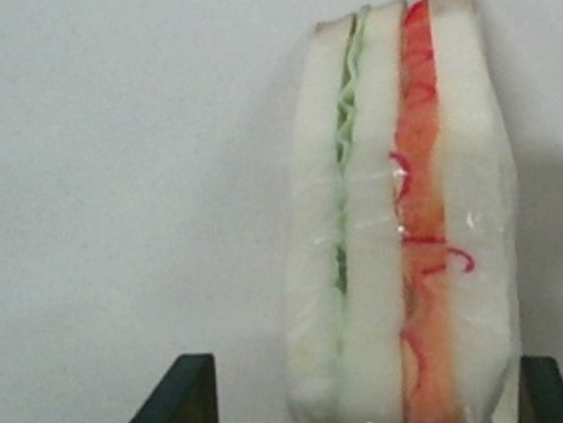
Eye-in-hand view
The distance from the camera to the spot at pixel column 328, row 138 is 17.4 cm.
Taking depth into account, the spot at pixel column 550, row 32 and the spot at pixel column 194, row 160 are 11.1 cm apart.
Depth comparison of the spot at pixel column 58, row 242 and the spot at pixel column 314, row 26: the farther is the spot at pixel column 58, row 242.
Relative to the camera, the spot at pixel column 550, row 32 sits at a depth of 20.4 cm.
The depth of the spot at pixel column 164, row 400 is 14.4 cm.
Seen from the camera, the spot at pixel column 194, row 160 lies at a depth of 24.0 cm.
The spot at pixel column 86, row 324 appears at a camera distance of 26.1 cm.
